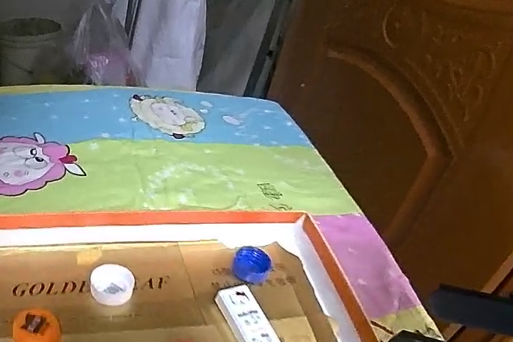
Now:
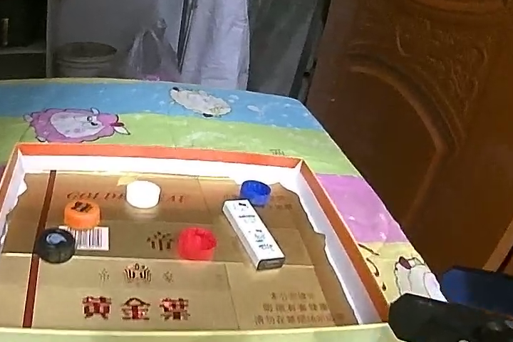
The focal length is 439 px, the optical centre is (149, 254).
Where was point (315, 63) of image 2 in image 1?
[281, 41]
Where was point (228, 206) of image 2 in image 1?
[223, 298]
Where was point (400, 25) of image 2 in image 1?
[388, 12]
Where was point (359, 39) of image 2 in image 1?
[336, 22]
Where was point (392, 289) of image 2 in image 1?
out of view
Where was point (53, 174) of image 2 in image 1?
out of view
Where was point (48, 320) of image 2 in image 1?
out of view
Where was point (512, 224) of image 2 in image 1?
out of view
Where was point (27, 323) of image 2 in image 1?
out of view
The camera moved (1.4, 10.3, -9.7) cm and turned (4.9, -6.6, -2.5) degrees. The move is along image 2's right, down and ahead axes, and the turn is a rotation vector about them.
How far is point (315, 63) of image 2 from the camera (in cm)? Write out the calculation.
Same point in image 1: (281, 41)
Lens distortion: too large to triangulate
Estimated depth ≈ 116.7 cm
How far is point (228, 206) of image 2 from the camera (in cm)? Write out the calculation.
Same point in image 1: (223, 298)
Lens distortion: small
With the camera's turn undone = (223, 298) rotated by (-4.9, 6.6, 2.5) degrees = (275, 343)
Disparity in y = 343 - 206 = 137 px
Pixels from centre = 343 - 254 = 89 px
Depth = (focal length · move down - pixels from centre · move ahead) / disparity = (439 · 10.3 - 89 · (-9.7)) / 137 = (4521.7 - (-863.3)) / 137 = 5385 / 137 = 39.3 cm
